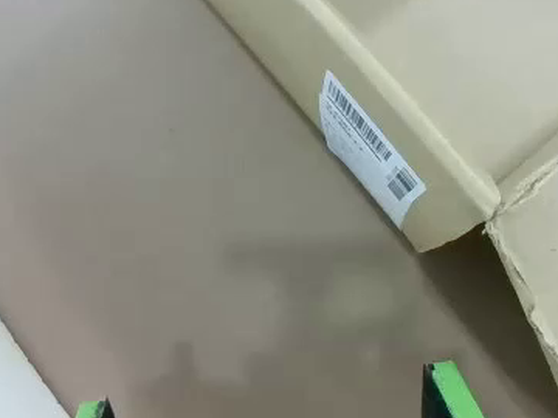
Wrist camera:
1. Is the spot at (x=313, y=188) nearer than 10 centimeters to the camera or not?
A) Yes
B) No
B
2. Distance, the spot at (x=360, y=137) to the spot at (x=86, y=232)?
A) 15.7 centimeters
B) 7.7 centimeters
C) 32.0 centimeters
A
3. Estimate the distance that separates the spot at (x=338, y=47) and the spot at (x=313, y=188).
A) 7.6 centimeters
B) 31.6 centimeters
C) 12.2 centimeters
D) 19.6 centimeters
C
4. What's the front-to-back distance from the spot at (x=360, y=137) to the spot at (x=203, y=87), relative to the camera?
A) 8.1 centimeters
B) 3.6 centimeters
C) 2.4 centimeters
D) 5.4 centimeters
A
